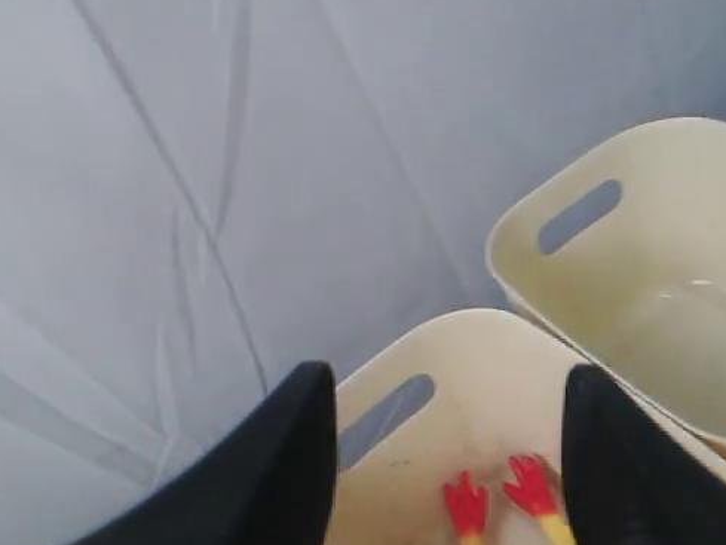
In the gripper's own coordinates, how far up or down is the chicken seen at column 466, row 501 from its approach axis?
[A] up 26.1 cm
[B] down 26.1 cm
[B] down 26.1 cm

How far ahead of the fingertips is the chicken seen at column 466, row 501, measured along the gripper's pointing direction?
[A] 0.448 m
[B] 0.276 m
[B] 0.276 m

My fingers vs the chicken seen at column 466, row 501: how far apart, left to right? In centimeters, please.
right 1.3 cm

